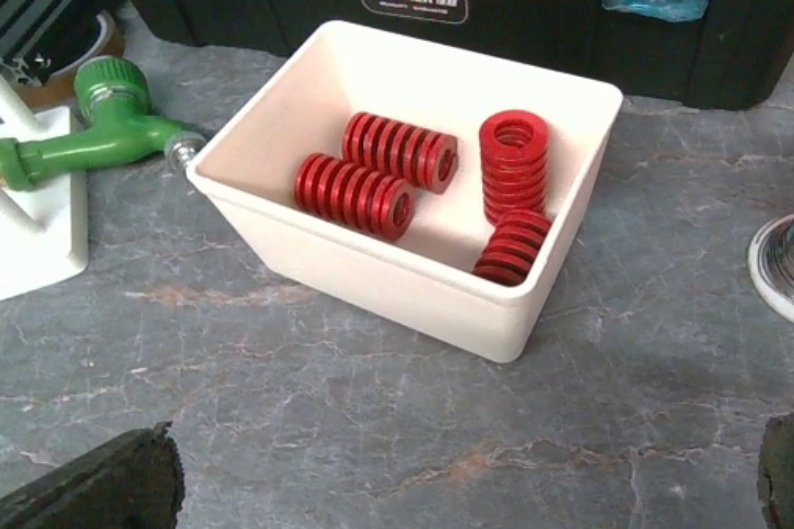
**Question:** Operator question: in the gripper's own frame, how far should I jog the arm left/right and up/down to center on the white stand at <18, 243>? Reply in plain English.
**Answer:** It's 217 mm to the left and 61 mm down in the gripper's frame.

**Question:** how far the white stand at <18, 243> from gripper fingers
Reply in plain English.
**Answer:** Around 295 mm, I'd say.

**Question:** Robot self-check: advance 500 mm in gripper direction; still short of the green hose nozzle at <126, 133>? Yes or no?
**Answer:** No.

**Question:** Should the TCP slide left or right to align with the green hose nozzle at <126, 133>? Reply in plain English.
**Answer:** Hmm, left.

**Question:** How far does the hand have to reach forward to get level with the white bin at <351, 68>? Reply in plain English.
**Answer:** About 230 mm, forward only.

